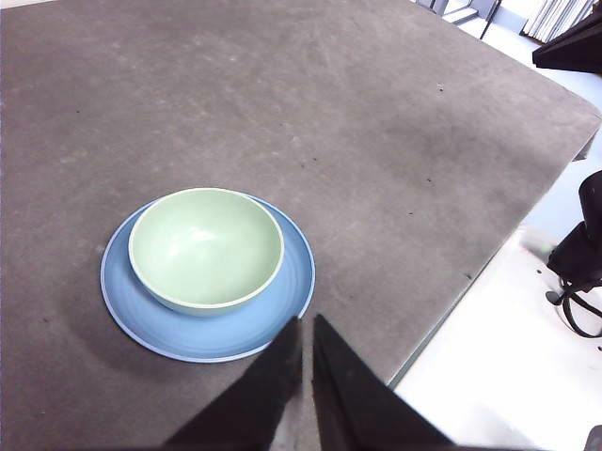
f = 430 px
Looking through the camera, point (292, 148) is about 590 mm away.
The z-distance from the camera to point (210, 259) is 441 mm.
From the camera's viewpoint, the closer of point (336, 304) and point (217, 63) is point (336, 304).
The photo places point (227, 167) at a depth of 542 mm.
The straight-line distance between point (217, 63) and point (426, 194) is 393 mm.
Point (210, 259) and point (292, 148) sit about 220 mm from each other.
